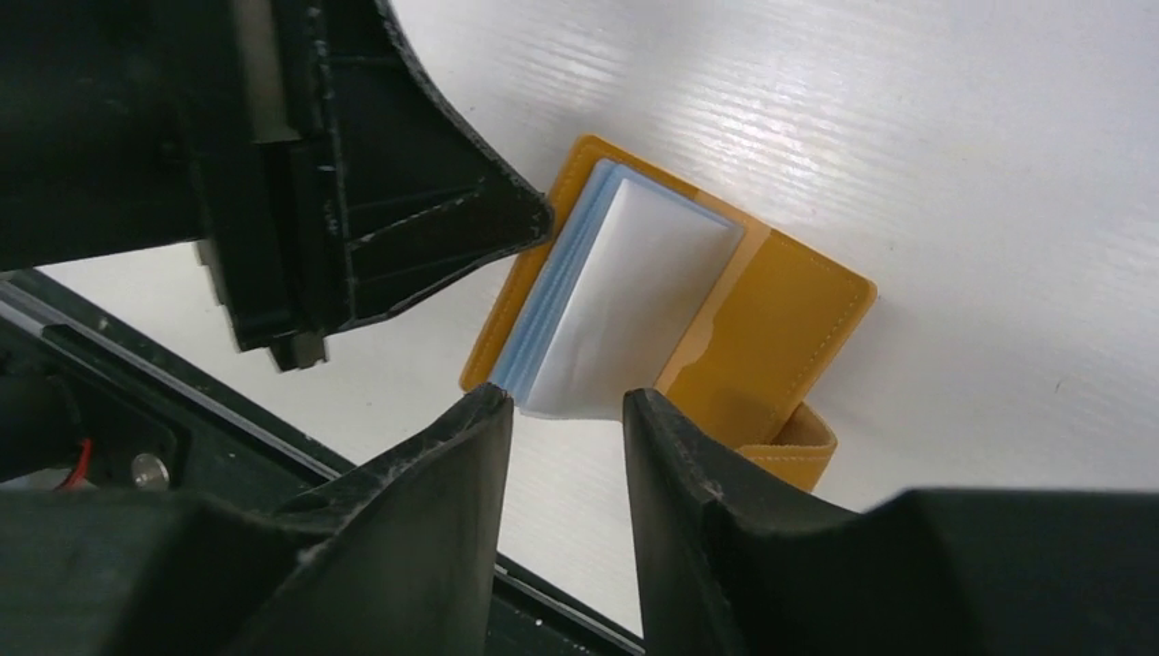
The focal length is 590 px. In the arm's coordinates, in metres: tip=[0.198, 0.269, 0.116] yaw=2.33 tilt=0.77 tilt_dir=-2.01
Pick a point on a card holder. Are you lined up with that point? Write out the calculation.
Card holder: pixel (670, 299)
Spot straight below the gripper: (635, 343)
Error right in the picture ≈ 0.010 m
Error up in the picture ≈ 0.015 m
Picture right, in the arm's axes = (cos(yaw), sin(yaw)) = (cos(2.33), sin(2.33)) = (-0.688, 0.725)
Picture up, in the arm's axes = (-sin(yaw), cos(yaw)) = (-0.725, -0.688)
Move = error right × picture right + error up × picture up = 0.010 × (-0.688, 0.725) + 0.015 × (-0.725, -0.688) = (-0.018, -0.003) m
Goal = tip + move = (0.198, 0.269) + (-0.018, -0.003) = (0.180, 0.266) m
Distance to move = √((-0.018)² + (-0.003)²) = 0.018 m
Lined up (within 0.02 m)? 0.018 < 0.02, so yes
